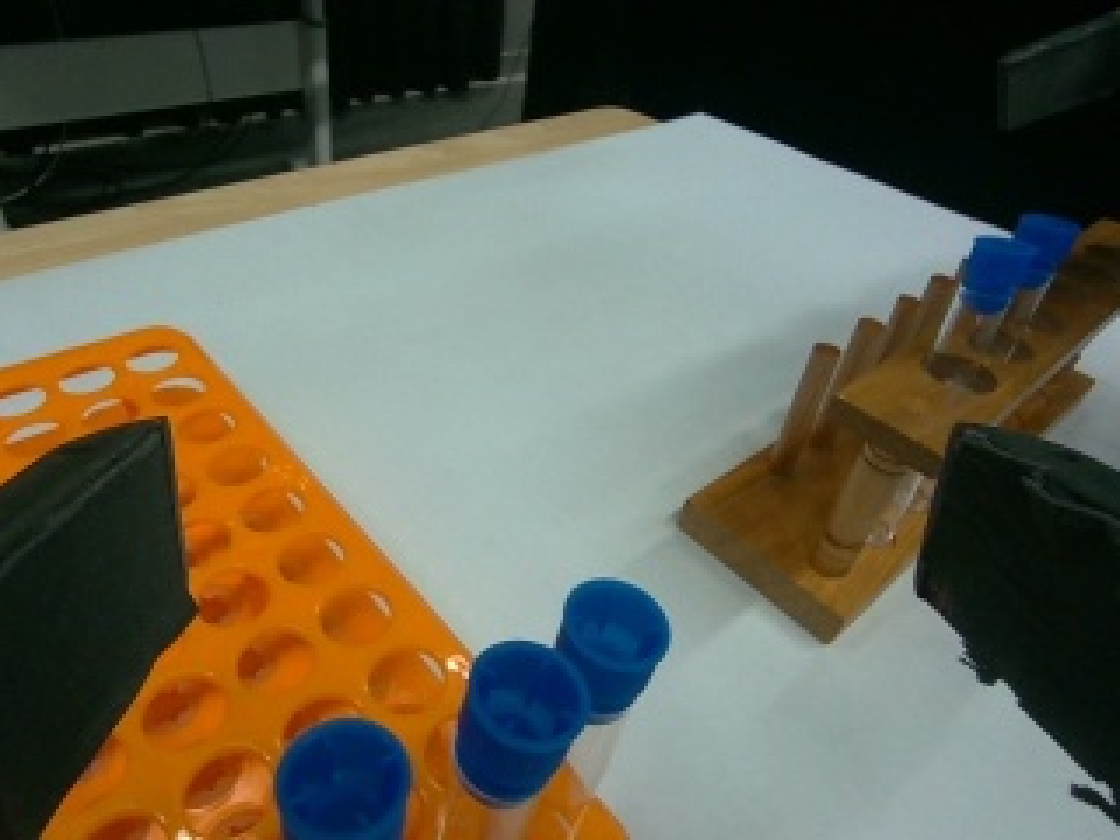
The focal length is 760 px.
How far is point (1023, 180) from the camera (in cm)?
88.8
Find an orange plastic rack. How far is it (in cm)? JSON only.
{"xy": [316, 642], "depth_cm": 18.6}
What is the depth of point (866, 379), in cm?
23.0
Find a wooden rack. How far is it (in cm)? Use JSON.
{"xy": [810, 516], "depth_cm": 28.4}
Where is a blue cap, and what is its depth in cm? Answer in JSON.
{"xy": [341, 778], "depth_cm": 9.1}
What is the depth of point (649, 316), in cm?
41.5
